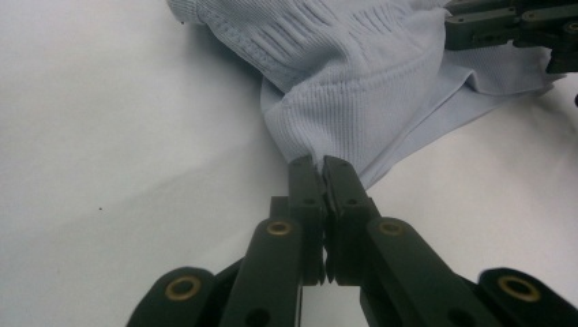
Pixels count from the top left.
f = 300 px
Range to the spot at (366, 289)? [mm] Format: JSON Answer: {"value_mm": 76}
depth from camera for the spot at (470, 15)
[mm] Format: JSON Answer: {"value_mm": 190}
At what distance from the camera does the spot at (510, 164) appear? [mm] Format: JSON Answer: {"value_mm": 203}
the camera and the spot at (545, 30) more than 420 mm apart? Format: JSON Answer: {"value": false}
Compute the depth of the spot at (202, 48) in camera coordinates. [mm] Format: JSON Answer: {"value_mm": 153}
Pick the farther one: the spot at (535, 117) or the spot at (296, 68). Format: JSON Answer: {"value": "spot at (535, 117)"}
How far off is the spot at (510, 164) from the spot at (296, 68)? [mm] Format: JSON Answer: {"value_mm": 174}
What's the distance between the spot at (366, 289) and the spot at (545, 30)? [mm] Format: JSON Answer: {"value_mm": 202}
